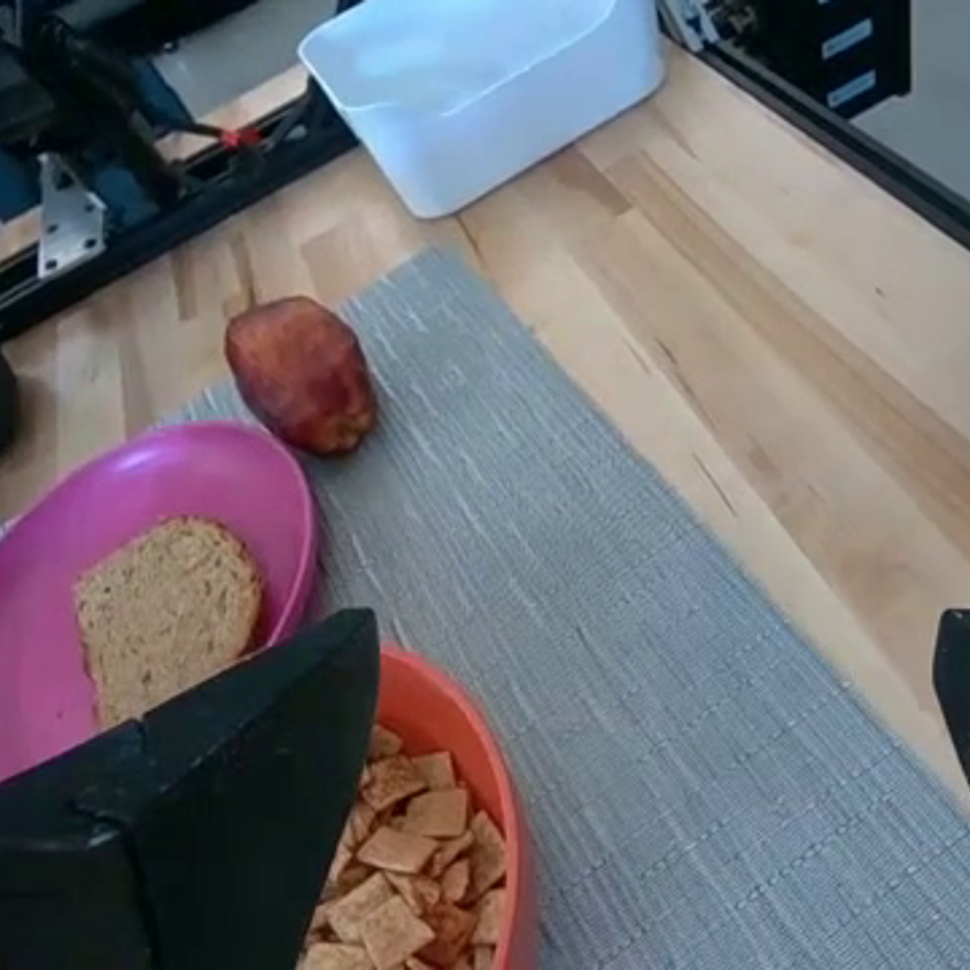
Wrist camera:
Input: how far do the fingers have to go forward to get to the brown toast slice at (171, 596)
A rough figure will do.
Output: about 24 cm
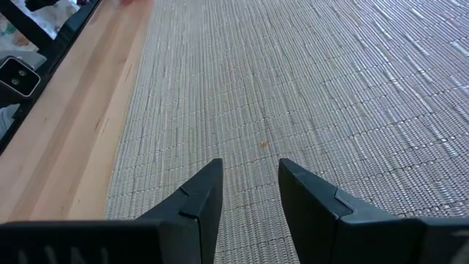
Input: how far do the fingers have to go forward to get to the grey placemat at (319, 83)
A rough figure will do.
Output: about 10 cm
